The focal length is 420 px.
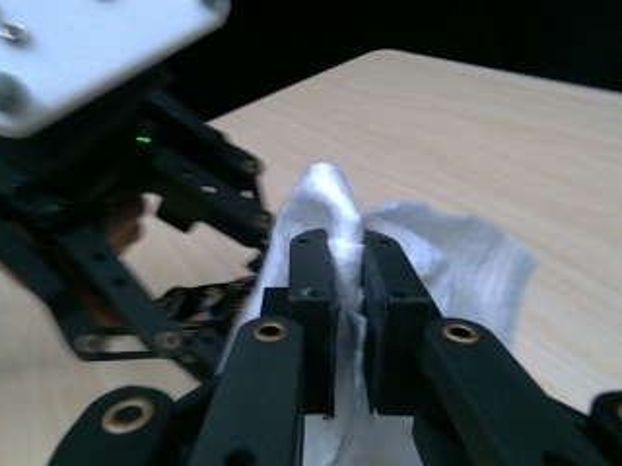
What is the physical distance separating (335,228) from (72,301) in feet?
0.265

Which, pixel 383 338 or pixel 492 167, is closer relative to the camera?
pixel 383 338

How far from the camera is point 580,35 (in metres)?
1.237

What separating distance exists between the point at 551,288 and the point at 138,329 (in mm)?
225

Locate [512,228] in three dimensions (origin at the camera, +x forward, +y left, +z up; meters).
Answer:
(0.289, -0.136, 0.003)

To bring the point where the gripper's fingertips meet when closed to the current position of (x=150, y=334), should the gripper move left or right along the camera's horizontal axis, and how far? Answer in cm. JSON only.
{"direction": "left", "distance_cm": 5.4}

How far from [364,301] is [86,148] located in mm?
96

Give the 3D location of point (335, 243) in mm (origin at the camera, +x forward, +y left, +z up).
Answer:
(101, -6, -3)

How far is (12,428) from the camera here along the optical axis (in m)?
0.234

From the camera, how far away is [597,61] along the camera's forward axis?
1313 mm

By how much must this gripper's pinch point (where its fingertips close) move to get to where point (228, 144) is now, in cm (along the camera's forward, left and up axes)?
(4.8, 3.7, 4.0)

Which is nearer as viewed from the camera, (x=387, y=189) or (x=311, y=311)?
(x=311, y=311)

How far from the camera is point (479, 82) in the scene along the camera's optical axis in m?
0.473

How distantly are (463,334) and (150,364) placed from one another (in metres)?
0.228

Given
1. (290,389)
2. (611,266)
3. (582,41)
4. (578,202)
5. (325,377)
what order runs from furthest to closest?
(582,41) → (578,202) → (611,266) → (325,377) → (290,389)

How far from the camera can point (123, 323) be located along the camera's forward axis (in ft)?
0.423

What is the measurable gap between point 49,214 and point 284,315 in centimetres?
8.3

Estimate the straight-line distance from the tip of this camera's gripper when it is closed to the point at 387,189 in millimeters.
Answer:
244

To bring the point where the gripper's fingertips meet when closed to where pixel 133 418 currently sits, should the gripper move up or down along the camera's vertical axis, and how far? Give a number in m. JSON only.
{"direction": "down", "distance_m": 0.018}

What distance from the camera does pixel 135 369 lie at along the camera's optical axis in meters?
0.250

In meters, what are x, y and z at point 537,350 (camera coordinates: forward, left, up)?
(0.218, -0.115, -0.060)

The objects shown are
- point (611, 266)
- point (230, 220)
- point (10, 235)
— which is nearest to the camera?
point (10, 235)

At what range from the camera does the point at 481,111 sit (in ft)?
1.380

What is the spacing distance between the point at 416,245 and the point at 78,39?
0.096 metres

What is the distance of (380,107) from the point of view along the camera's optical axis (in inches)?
18.38

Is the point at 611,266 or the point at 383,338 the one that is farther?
the point at 611,266

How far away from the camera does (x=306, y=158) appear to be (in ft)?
1.347
